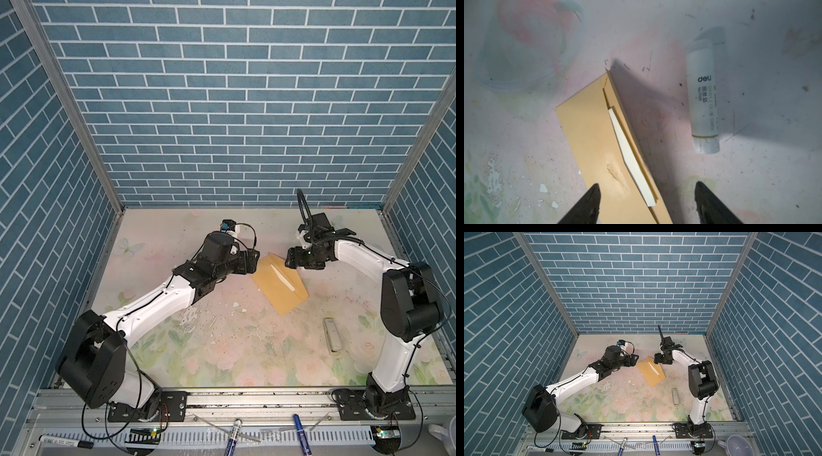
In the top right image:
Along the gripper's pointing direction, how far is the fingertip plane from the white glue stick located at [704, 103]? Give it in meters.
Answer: 0.046 meters
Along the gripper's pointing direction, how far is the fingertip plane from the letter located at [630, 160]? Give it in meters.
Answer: 0.066 meters
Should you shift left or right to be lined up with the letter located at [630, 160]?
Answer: left
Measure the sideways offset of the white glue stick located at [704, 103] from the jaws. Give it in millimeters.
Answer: right 54 millimeters
